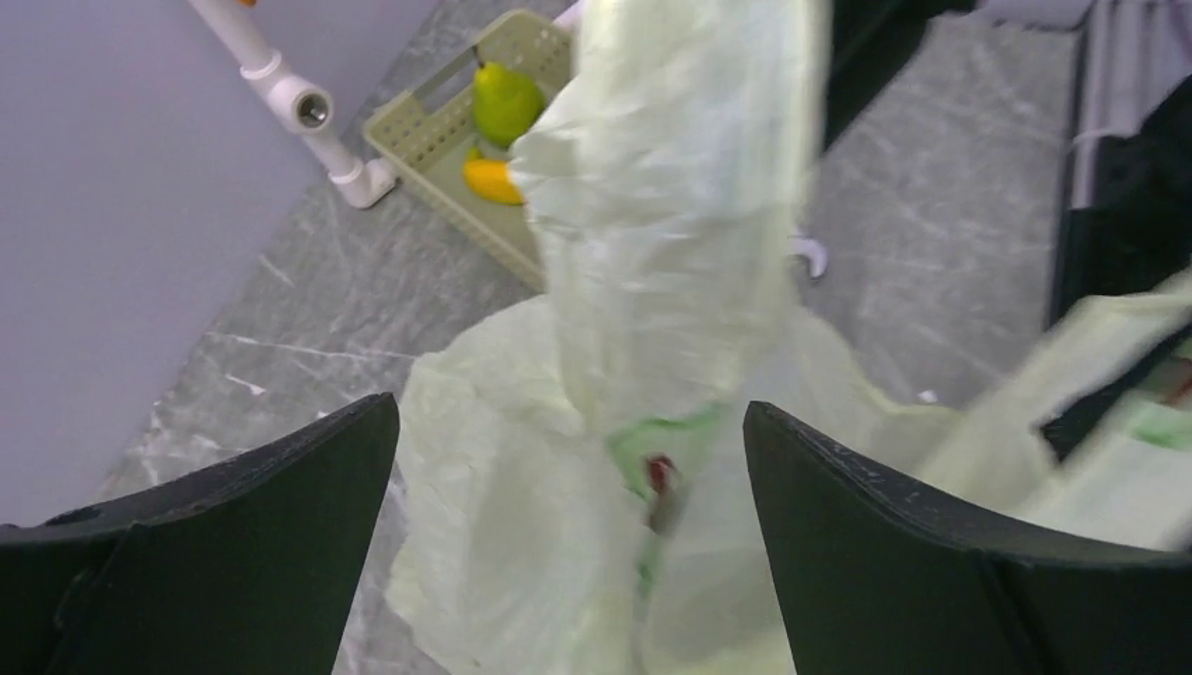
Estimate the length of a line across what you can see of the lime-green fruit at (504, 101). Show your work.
Physical size ≈ 7.2 cm
Edge pixels: (485, 140), (519, 72)
Size in pixels = √((519 - 485)² + (140 - 72)²) = 76 px
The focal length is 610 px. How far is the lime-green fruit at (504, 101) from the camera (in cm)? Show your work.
Distance = focal length × physical size / size in pixels = 610 × 7.2 / 76 = 57.8 cm
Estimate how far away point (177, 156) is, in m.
0.521
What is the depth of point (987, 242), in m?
0.509
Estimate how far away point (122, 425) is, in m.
0.539
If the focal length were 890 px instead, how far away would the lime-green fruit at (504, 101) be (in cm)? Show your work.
Distance = focal length × physical size / size in pixels = 890 × 7.2 / 76 = 84.3 cm
